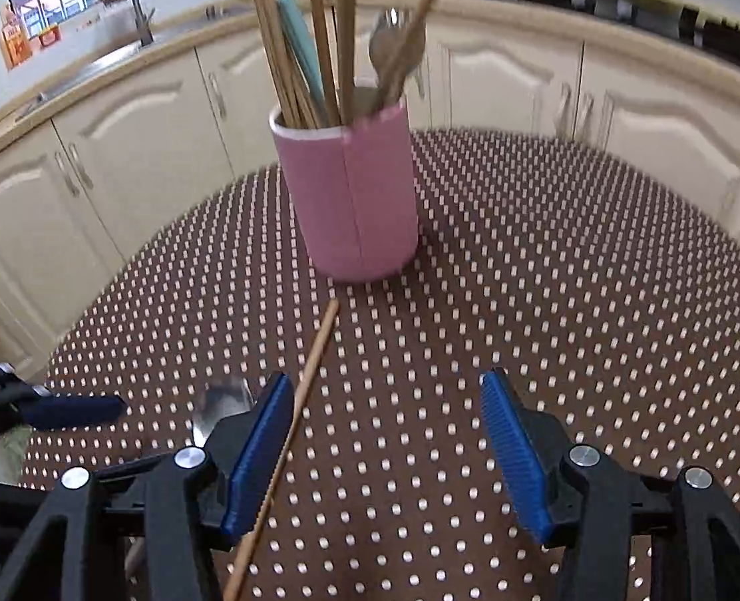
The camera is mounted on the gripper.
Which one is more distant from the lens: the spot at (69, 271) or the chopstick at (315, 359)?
the spot at (69, 271)
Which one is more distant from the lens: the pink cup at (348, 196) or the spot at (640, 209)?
the spot at (640, 209)
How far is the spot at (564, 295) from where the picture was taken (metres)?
0.238 m
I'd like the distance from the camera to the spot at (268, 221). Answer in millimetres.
330 mm
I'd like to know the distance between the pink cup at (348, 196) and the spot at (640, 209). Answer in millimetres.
246 mm
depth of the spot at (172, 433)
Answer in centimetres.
20.9 cm
